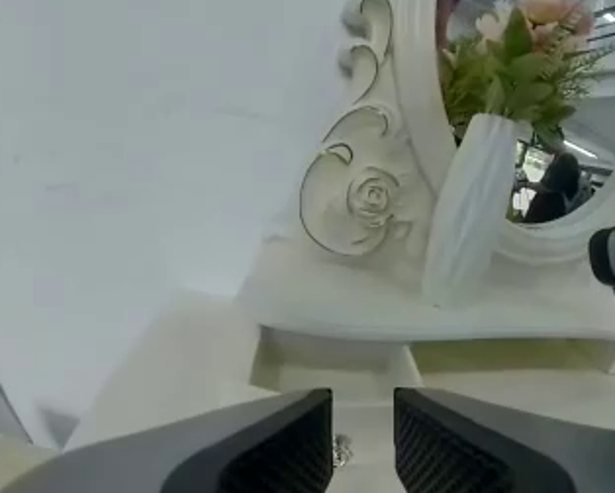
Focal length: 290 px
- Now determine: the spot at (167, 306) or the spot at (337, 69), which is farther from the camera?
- the spot at (167, 306)
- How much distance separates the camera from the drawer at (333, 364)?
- ~29.1 cm
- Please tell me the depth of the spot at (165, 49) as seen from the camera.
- ~33.4 cm
